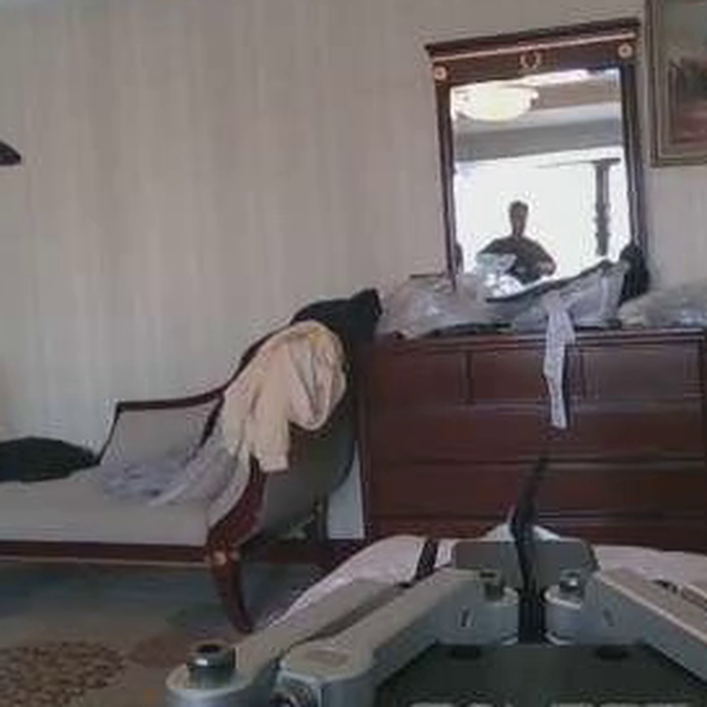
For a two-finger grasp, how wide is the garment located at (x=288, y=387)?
30.0 centimeters
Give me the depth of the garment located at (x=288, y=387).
309.4 centimeters
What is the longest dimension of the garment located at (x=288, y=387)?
47.1 centimeters
